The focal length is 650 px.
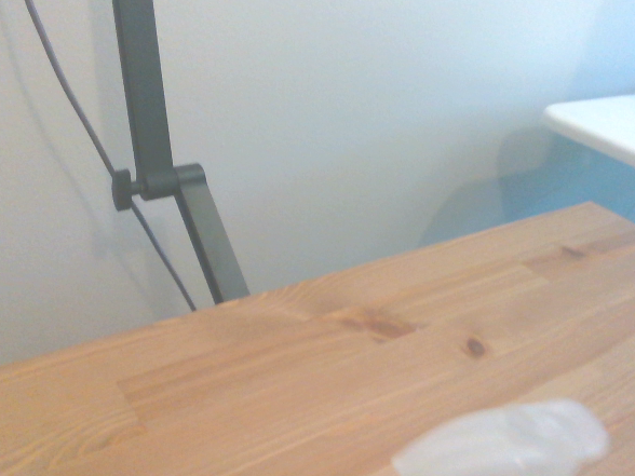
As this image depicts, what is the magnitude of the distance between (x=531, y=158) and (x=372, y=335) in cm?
81.2

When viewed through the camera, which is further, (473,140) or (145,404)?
(473,140)

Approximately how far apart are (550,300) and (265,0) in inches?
16.95

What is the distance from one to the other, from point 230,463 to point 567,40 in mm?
930

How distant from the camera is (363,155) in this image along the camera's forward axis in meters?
0.925

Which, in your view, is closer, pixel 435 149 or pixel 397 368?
pixel 397 368

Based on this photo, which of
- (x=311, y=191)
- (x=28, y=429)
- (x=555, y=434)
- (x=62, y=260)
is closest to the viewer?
(x=28, y=429)

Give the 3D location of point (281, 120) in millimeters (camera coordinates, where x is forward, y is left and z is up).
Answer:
(810, 45, 146)

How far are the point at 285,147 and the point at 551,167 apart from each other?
612 mm

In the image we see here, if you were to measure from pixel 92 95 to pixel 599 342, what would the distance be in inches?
20.20

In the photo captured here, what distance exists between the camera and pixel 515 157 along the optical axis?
1138 mm

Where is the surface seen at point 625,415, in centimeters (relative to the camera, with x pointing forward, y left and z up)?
(42.4, -19.8, -11.4)

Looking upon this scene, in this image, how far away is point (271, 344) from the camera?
43.8 centimetres

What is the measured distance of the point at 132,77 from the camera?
1.655ft

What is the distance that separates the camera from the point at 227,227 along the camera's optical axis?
2.802 ft

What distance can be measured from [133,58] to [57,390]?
0.842ft

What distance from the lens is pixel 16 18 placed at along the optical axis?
58.1 cm

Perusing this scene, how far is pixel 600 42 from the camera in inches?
43.20

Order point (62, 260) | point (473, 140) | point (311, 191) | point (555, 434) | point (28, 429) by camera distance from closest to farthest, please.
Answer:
point (28, 429)
point (555, 434)
point (62, 260)
point (311, 191)
point (473, 140)

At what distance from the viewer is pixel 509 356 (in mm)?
462

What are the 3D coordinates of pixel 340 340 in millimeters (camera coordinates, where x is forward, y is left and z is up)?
(452, -16, -71)

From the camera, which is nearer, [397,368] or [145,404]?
[145,404]

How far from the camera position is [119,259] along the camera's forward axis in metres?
0.781
